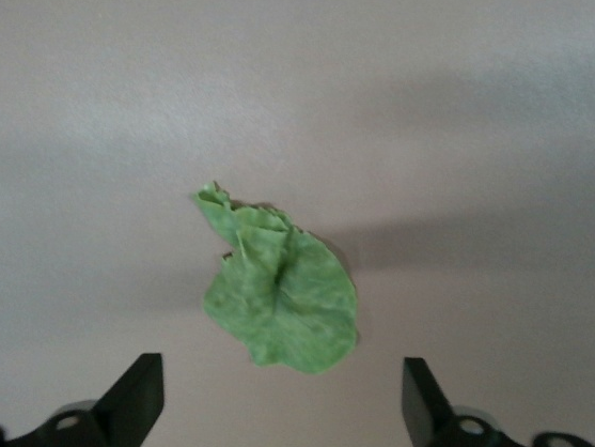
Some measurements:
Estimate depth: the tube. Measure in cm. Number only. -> Not in view.
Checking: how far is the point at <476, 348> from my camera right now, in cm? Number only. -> 28.6
